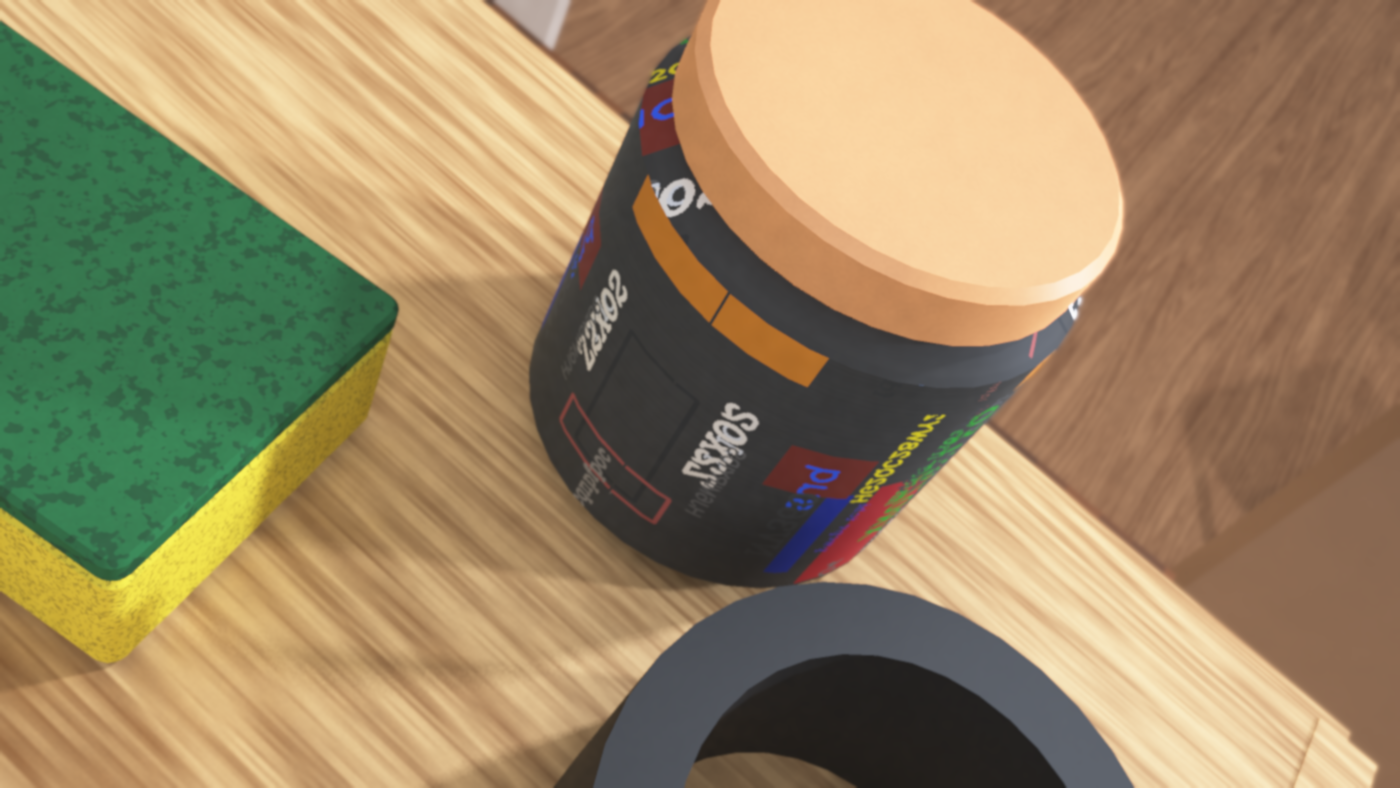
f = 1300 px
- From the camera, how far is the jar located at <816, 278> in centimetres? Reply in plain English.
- Around 20.5 centimetres.
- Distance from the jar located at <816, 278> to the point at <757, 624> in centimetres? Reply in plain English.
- Close to 5.9 centimetres.
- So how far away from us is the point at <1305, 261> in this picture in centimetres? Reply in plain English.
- The camera is 286.7 centimetres from the point at <1305, 261>.
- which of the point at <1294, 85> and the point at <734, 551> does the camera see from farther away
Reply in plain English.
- The point at <1294, 85> is further away.
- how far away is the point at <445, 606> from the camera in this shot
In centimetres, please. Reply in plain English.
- I'd estimate 25.1 centimetres.
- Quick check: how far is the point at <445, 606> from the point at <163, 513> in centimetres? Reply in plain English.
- Best guess: 6.4 centimetres.
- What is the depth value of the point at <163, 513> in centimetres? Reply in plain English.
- 20.2 centimetres, roughly.
